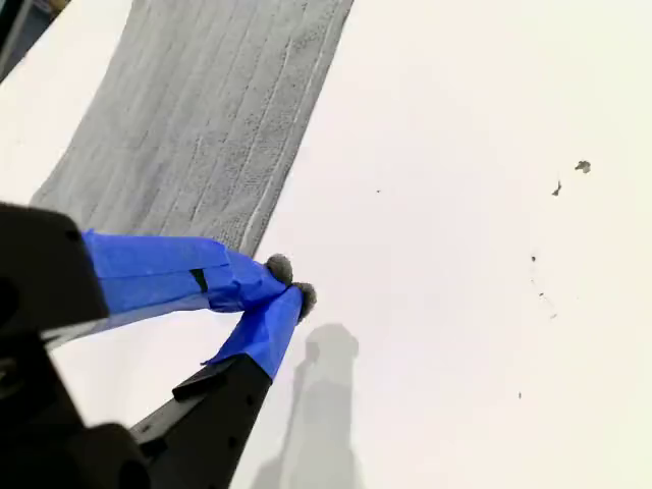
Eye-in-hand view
Prompt: Say the depth of the surface at (86, 205).
Response: Roughly 32.6 centimeters.

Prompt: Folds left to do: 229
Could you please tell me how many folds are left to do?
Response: 229 folds

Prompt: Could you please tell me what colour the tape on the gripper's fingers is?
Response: The tape is bright blue.

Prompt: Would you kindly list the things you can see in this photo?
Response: I can see a gripper with two taped fingers, a ribbed cloth, and a pale surface with a few dark marks.

Prompt: Quick check: how far is the towel at (205, 113) from the surface at (86, 205)?
Response: Roughly 12.1 centimeters.

Prompt: Say which is nearer to the lens: the surface at (388, 431) or the towel at (205, 113).
Response: The surface at (388, 431).

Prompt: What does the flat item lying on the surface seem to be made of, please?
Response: Soft woven fabric

Prompt: Could you work out the distance between the surface at (402, 274) and the surface at (388, 431)?
Response: Roughly 5.2 centimeters.

